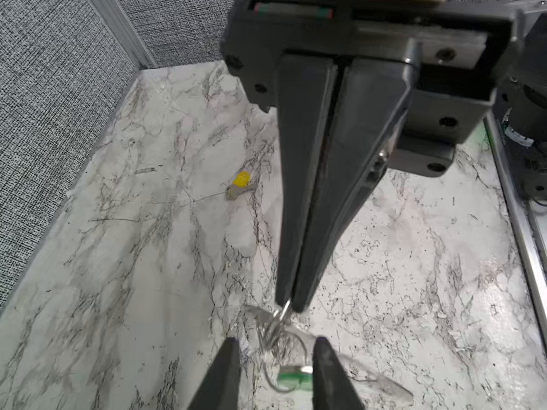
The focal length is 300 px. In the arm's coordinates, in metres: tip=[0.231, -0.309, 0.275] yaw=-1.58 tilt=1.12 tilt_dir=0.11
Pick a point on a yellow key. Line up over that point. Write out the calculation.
Yellow key: at (239, 181)
Spot straight below the gripper: (334, 400)
Error right in the image ≈ -0.113 m
Error up in the image ≈ 0.274 m
Image right, in the arm's axes = (cos(yaw), sin(yaw)) = (cos(-1.58), sin(-1.58)) = (-0.009, -1.000)
Image up, in the arm's axes = (-sin(yaw), cos(yaw)) = (1.000, -0.009)
Move = error right · image right + error up · image up = -0.113 · (-0.009, -1.000) + 0.274 · (1.000, -0.009) = (0.275, 0.111) m
New position = tip + move = (0.231, -0.309) + (0.275, 0.111) = (0.506, -0.198) m
Distance to move = √(0.275² + 0.111²) = 0.297 m
Lined up already (within 0.02 m)? 0.297 ≥ 0.02, so no
